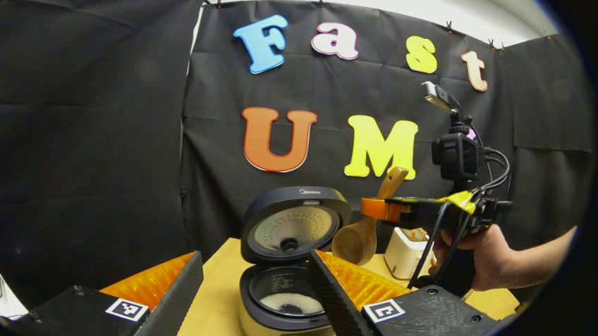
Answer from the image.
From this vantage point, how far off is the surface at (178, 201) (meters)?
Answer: It's about 0.908 m away.
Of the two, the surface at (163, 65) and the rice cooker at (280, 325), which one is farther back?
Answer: the surface at (163, 65)
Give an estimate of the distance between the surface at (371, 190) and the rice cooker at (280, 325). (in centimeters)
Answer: About 77.1 cm.
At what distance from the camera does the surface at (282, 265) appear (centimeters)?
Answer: Roughly 47.9 cm from the viewpoint.
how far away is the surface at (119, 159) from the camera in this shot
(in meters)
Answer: Approximately 0.590 m.
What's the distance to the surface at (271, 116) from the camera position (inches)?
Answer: Depth: 36.8 in.
